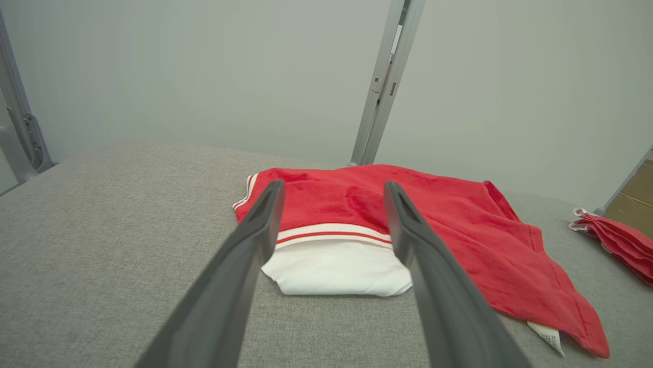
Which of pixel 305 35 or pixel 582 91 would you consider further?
pixel 582 91

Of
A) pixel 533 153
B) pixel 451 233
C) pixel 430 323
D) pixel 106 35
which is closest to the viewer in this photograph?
pixel 430 323

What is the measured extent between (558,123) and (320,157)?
0.760 metres

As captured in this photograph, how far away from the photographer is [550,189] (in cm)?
87.8

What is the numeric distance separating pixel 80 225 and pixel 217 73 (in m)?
0.528

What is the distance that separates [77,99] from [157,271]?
0.789 metres

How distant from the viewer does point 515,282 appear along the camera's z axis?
248mm

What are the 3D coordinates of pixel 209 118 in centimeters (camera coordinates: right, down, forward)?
(-33.7, -16.6, 72.1)

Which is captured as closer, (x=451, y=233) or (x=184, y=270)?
(x=184, y=270)

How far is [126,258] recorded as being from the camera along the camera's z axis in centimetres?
22.2

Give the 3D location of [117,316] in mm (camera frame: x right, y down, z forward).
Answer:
(-159, 108, 181)

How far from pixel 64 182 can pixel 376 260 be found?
1.302 feet

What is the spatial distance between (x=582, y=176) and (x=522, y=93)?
1.487ft

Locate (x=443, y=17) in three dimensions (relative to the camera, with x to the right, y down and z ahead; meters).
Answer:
(0.295, -0.394, 0.607)

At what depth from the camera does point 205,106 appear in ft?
2.307

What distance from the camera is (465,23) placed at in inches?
24.19

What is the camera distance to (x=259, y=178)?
0.323 metres

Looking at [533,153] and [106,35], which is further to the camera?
[533,153]

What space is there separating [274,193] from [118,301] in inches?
7.76

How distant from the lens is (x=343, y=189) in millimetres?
289

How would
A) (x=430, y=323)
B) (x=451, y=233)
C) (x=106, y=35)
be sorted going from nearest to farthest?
(x=430, y=323) < (x=451, y=233) < (x=106, y=35)

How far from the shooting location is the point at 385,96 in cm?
70.3

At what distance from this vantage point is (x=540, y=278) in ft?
0.829
